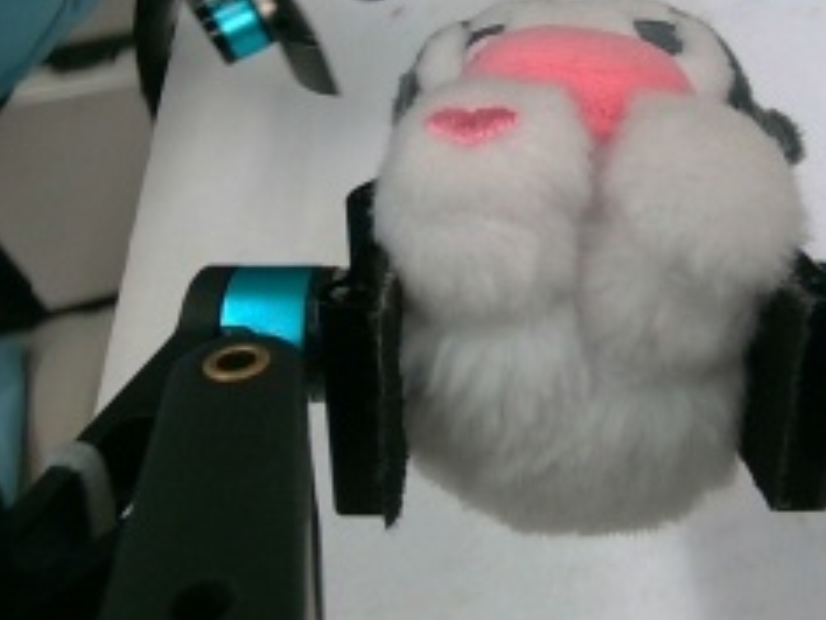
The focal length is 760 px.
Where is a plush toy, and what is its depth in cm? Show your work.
Position in the image: (593, 218)
Edge pixels: (393, 264), (789, 264)
Apparent span = 789 − 393 = 396 px
Physical span ≈ 4.2 cm
Depth = focal length × physical span ÷ apparent span = 760 × 4.2 ÷ 396 = 8.1 cm
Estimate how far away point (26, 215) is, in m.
1.398
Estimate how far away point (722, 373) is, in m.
0.086
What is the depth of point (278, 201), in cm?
37.4
